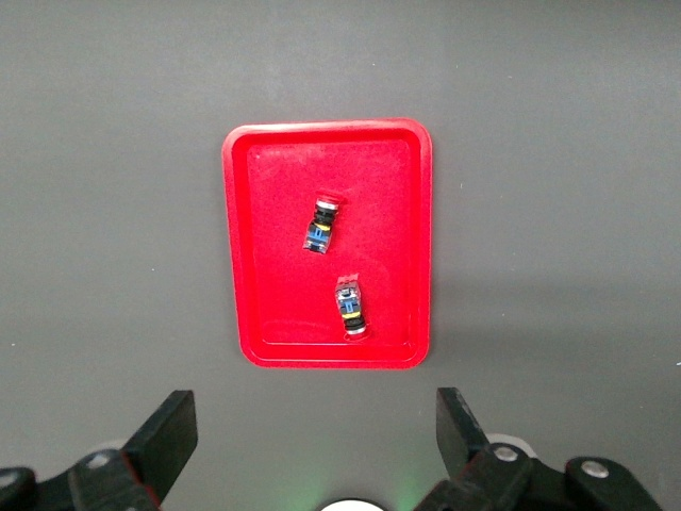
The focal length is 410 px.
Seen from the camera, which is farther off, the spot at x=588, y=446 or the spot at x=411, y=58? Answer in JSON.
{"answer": "spot at x=588, y=446"}
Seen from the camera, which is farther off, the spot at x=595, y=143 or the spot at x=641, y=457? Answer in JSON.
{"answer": "spot at x=641, y=457"}
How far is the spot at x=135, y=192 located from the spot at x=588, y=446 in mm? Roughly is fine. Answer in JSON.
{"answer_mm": 758}
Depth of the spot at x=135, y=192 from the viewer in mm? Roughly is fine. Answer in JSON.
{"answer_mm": 578}
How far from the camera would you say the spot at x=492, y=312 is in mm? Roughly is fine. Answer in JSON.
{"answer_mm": 575}
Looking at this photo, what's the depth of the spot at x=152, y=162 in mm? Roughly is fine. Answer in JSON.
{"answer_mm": 566}
